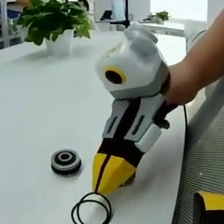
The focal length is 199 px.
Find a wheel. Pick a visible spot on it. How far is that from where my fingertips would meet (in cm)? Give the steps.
Where the fingertips would meet: at (107, 199), depth ≈ 11.6 cm
Wheel: at (65, 162), depth ≈ 26.2 cm
Forward = object depth − fingertip depth = 26.2 − 11.6 = 14.6 cm
Right of the fingertips ≈ -5.3 cm
Down from the fingertips ≈ 1.9 cm
Distance = √(forward² + right² + down²) = √(14.6² + (-5.3)² + 1.9²) = 15.6 cm
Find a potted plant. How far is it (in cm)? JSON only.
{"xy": [51, 18], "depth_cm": 82.0}
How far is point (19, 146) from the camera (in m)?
0.322
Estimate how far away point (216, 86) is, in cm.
34.6
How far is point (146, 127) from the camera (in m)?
0.210
